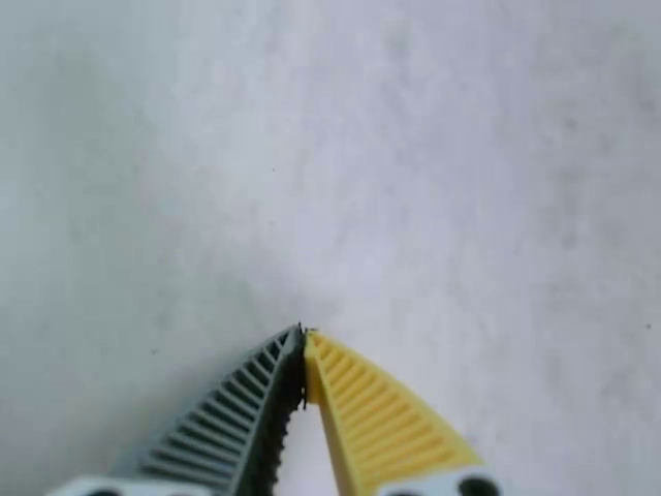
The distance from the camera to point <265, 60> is 16.7 cm.
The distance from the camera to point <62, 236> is 15.4 cm.
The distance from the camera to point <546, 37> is 16.7 cm.
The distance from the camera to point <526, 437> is 13.9 cm.
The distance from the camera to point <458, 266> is 15.0 cm.
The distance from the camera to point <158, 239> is 15.3 cm.
